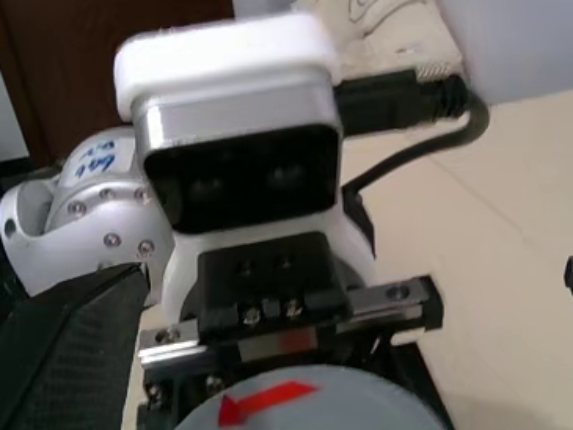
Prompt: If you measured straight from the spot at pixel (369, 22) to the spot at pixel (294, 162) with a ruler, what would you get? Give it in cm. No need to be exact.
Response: 120 cm.

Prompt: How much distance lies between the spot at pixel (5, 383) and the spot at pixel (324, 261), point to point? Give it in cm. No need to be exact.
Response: 9 cm.

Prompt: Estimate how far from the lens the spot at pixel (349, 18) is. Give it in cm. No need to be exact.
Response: 132 cm.

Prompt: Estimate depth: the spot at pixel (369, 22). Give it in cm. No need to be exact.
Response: 126 cm.

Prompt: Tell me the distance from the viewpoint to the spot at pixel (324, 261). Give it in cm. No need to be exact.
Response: 15 cm.

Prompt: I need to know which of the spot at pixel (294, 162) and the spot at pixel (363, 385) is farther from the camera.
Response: The spot at pixel (294, 162).

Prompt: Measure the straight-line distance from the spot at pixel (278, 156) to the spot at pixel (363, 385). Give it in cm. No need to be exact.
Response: 5 cm.

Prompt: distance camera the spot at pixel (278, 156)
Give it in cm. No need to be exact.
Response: 13 cm.

